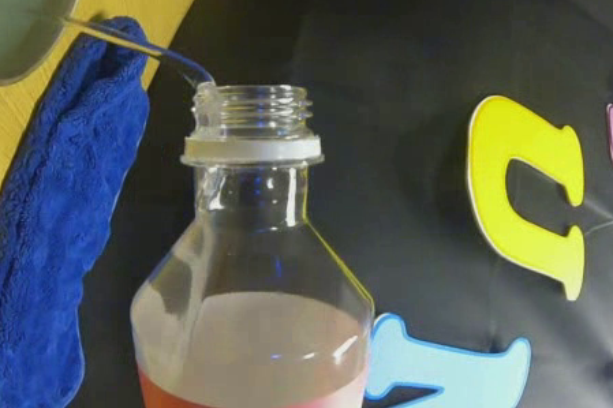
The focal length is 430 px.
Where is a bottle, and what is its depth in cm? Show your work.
Pixel: (251, 302)
Edges: (133, 329), (369, 337)
Apparent size = sqrt((369 - 133)^2 + (337 - 329)^2) = 236 px
True size ≈ 5.1 cm
Distance = focal length * true size / apparent size = 430 * 5.1 / 236 = 9.3 cm
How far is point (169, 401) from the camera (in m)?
0.087
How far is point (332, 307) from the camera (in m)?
0.089
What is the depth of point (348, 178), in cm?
56.0
